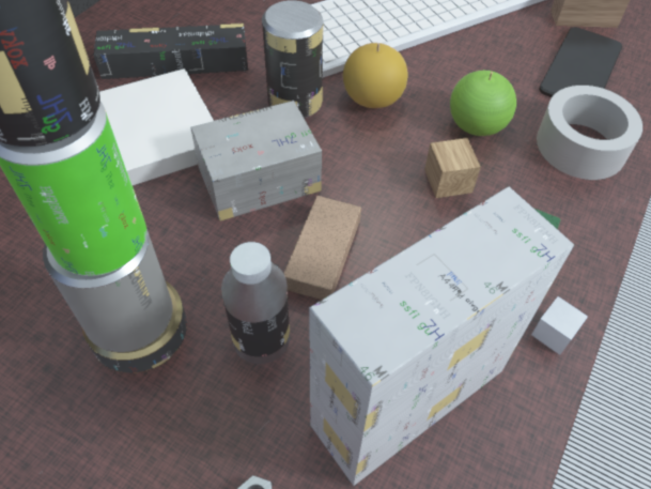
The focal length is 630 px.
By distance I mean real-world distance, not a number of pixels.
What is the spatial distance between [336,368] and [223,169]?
29.5 cm

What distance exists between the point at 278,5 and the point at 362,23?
193 millimetres

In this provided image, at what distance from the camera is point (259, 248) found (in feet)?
1.60

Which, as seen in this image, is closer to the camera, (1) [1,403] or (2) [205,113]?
(1) [1,403]

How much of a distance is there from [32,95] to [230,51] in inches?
18.94

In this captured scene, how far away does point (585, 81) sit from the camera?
0.80 meters

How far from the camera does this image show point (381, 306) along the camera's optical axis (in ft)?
1.24

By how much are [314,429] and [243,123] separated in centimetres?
31.8

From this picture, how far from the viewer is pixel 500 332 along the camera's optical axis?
455 mm

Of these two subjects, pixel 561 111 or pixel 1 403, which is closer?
pixel 1 403

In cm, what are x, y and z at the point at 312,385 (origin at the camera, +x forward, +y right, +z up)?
(46.6, -0.9, -10.4)

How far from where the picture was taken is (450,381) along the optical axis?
466 millimetres

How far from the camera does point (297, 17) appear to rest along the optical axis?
0.68 metres

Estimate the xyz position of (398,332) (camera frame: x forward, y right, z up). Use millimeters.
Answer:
(369, 43, -52)

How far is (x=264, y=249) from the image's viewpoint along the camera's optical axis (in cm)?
48.8

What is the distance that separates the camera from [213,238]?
65.5 cm
